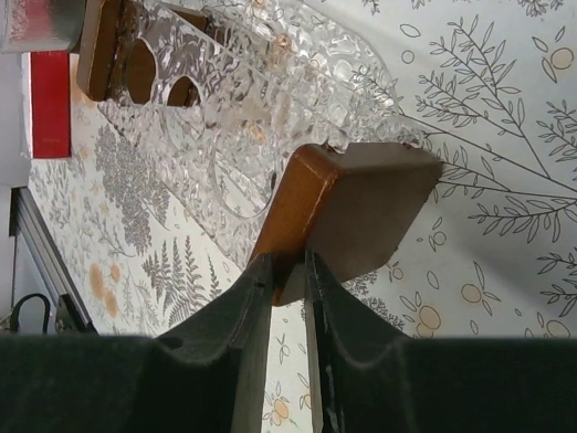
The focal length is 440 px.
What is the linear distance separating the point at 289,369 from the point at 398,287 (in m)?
0.10

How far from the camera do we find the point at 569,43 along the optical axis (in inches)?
5.84

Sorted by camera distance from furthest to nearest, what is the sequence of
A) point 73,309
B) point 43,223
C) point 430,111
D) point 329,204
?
1. point 43,223
2. point 73,309
3. point 430,111
4. point 329,204

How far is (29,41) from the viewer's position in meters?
0.25

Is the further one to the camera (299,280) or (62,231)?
(62,231)

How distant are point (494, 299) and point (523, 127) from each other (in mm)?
70

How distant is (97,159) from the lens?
44.9 centimetres

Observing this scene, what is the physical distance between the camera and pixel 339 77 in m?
0.22

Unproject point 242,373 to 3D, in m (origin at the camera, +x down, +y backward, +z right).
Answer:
(0.024, -0.065, -0.007)

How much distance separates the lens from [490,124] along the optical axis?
0.17 meters

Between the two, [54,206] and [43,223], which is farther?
[43,223]

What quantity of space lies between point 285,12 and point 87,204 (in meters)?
0.34

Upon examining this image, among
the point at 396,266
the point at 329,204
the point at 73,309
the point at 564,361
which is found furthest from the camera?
the point at 73,309

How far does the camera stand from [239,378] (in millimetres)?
61

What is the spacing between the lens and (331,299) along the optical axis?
10.0 centimetres

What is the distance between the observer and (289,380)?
0.27 metres

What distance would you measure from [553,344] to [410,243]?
0.563 feet

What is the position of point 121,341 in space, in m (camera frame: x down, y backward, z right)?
(0.010, -0.035, -0.013)

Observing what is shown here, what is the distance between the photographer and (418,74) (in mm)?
190

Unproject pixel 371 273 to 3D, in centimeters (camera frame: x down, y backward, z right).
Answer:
(2.9, -21.9, 4.2)

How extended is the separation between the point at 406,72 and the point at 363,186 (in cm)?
7.6

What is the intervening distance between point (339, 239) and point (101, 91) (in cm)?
17.6

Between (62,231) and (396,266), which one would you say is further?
(62,231)
